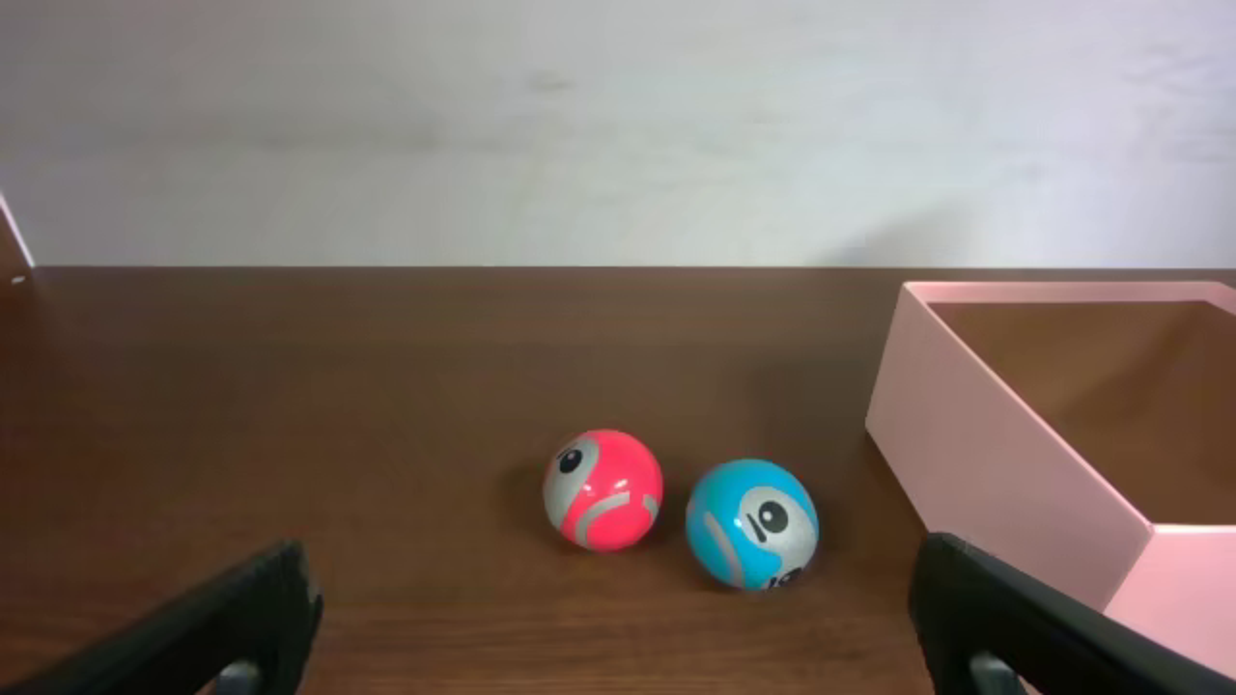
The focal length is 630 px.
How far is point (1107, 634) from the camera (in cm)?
6.3
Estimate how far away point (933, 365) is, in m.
0.320
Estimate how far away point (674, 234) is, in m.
0.615
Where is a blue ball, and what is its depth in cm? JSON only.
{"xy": [754, 522], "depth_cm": 26.6}
